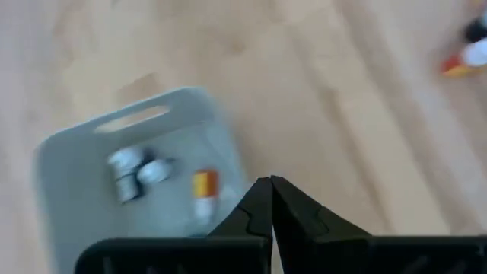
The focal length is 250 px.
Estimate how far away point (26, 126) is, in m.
0.25
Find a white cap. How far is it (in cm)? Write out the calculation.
Position in the image: (154, 172)
Edge pixels: (150, 162), (159, 181)
Size in pixels = √((159 - 150)² + (181 - 162)²) = 21 px
Physical size ≈ 1.8 cm
Distance = focal length · physical size / size in pixels = 250 · 1.8 / 21 = 21.4 cm
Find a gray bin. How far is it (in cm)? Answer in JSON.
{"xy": [186, 133], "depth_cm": 23.2}
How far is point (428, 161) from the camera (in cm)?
21.0
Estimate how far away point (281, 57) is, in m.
0.23
